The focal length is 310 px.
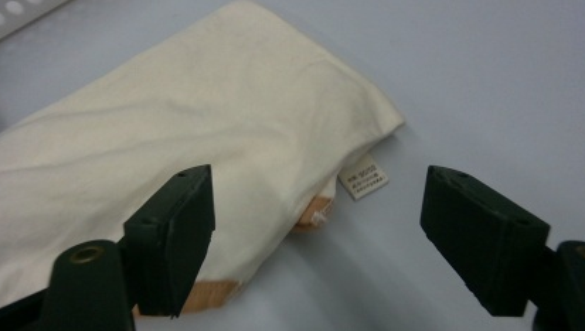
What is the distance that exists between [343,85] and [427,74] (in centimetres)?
5.6

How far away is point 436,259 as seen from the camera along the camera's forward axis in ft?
0.429

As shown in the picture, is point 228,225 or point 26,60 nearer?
point 228,225

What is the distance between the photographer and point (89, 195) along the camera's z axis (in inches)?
5.23

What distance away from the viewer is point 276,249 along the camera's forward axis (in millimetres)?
140

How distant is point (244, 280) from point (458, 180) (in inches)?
3.47

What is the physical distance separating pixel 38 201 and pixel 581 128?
0.823ft

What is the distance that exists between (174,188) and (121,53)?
0.577 ft

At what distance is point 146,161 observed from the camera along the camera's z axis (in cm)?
13.6

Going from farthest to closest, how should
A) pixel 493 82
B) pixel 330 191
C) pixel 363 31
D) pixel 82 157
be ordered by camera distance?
1. pixel 363 31
2. pixel 493 82
3. pixel 82 157
4. pixel 330 191

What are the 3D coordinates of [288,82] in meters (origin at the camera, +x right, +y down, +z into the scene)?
(-0.002, -0.044, 0.163)

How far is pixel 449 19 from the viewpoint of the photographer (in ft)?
0.613

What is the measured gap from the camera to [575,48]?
0.547 ft

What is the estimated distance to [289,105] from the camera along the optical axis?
0.512 feet

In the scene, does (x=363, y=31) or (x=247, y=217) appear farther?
(x=363, y=31)

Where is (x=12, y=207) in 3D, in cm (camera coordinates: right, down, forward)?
(-11.8, 1.8, 12.8)

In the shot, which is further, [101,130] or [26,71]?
[26,71]

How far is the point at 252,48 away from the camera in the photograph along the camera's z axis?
0.594 ft

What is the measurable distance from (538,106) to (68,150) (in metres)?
0.233

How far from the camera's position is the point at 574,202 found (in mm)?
134

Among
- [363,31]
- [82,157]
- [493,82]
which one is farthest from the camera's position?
[363,31]

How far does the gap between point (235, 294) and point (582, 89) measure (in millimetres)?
198

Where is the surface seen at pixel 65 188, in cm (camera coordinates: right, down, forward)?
(-9.9, 1.0, 13.3)
